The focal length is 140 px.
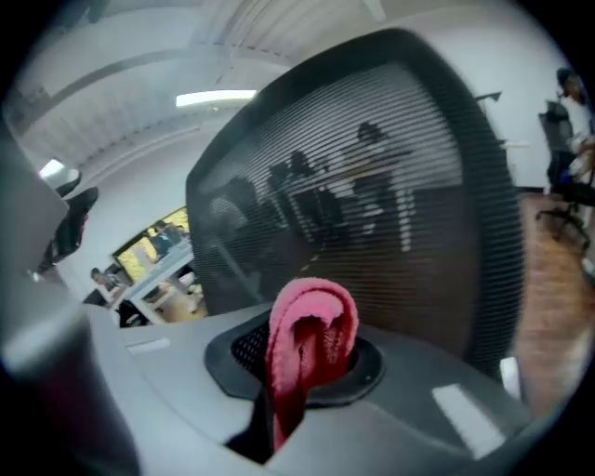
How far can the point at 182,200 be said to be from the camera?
2.294 m

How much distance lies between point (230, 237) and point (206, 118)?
113.02 inches

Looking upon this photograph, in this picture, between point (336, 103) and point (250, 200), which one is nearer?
point (336, 103)

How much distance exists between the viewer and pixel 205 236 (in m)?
0.245

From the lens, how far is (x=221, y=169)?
20.5 centimetres

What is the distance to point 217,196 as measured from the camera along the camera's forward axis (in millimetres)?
216

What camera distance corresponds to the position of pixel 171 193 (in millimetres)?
2116

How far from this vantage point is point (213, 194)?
22.1cm

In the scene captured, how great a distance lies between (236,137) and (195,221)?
0.191 m

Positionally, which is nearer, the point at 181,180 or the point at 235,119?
the point at 235,119

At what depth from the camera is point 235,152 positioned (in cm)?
18.3

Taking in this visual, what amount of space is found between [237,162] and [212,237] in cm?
14.2

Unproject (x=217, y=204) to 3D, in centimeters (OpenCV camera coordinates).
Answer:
(-14.2, -5.0, 21.8)

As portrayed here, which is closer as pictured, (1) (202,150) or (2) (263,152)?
(2) (263,152)

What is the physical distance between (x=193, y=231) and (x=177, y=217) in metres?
3.021

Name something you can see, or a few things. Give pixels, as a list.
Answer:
- folded pink cloth (313,317)

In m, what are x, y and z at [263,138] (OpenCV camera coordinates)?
(-0.046, -0.117, 0.153)

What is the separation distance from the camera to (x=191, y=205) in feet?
0.849
